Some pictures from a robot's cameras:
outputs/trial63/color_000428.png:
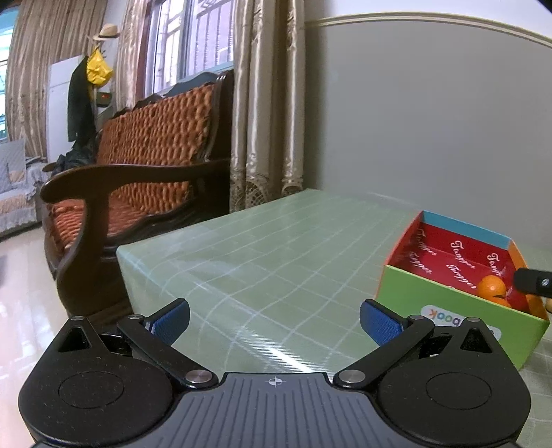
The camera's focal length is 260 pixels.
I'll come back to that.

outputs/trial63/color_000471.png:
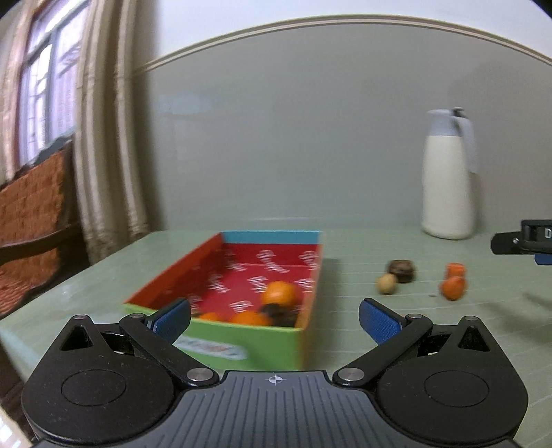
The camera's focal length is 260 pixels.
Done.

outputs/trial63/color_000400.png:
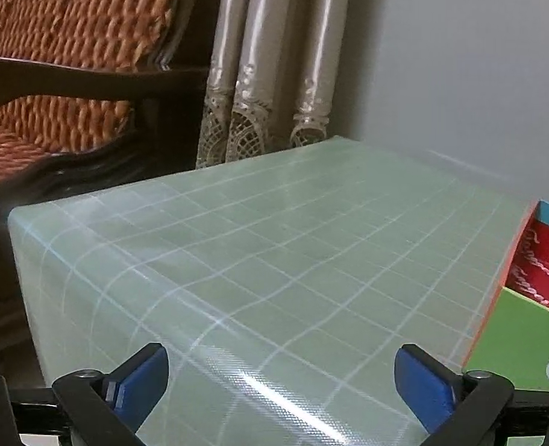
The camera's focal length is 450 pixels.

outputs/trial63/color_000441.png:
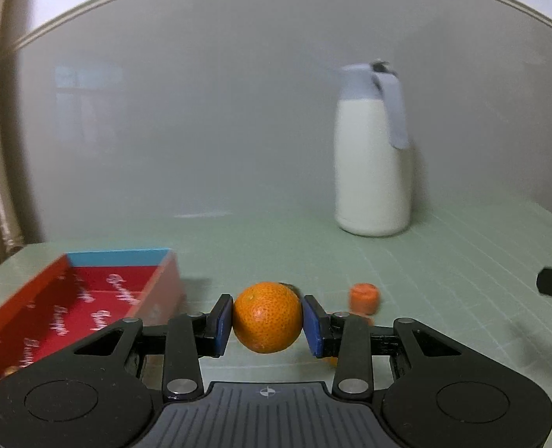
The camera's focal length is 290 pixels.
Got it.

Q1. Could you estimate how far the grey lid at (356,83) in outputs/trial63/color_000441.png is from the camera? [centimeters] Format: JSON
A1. {"answer_cm": 38.3}

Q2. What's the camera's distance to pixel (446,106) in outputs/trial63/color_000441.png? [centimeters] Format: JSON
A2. {"answer_cm": 49.2}

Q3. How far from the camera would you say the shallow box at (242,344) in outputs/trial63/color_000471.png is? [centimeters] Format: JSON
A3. {"answer_cm": 18.2}

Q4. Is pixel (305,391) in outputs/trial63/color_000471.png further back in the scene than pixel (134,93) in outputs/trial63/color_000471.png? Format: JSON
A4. {"answer": false}

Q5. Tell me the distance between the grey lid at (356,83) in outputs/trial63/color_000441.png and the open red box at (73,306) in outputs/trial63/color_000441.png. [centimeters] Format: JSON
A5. {"answer_cm": 49.6}

